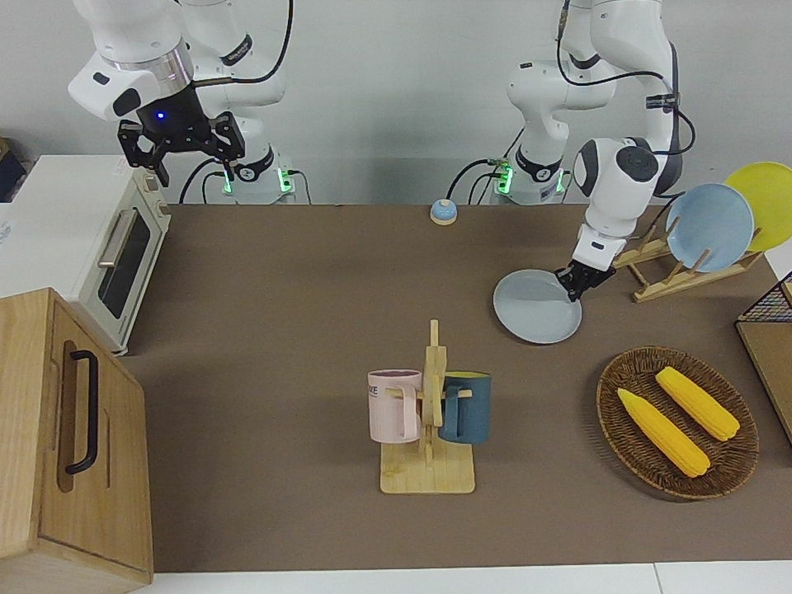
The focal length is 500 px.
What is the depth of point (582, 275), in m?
1.002
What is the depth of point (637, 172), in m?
0.795
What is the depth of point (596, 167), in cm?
86.5
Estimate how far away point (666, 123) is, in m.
0.878
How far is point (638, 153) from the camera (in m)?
0.812
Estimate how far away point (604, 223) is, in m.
0.873
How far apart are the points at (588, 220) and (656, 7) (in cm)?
35.0
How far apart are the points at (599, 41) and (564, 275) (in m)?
0.415
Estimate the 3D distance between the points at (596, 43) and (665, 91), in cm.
14.3
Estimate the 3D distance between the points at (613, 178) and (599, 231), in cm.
10.4
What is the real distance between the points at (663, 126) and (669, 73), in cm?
8.5
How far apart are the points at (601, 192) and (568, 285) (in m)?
0.231
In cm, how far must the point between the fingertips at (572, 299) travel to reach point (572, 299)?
1.6
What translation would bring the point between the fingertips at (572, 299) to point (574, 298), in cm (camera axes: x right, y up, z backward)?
-0.3, 0.2, 2.0
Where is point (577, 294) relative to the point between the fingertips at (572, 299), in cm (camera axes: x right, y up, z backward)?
-0.3, 1.0, 3.3
